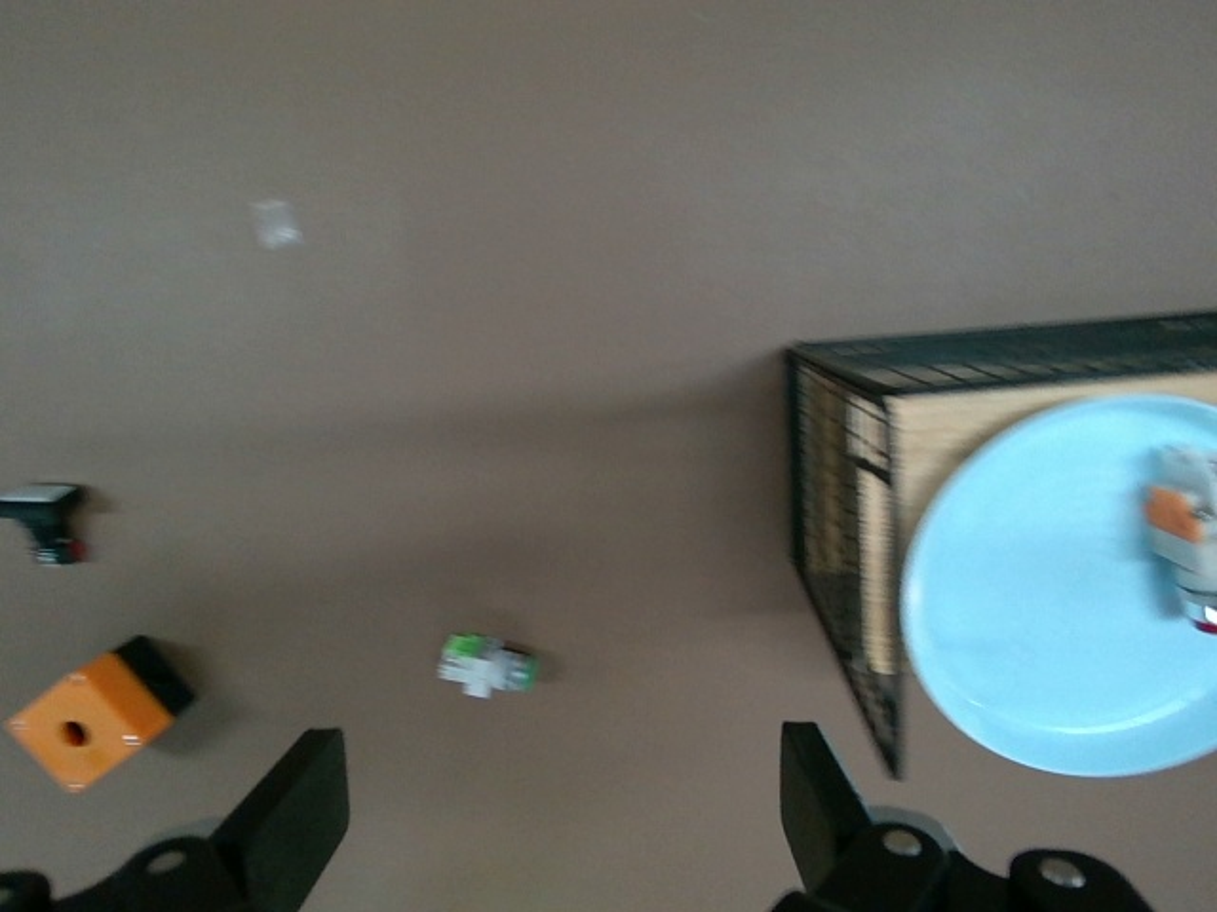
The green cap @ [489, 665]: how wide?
roughly 1.7 in
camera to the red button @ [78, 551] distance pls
roughly 22.5 in
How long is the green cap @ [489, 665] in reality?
roughly 2.8 in
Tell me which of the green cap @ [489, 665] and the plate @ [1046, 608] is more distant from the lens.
the green cap
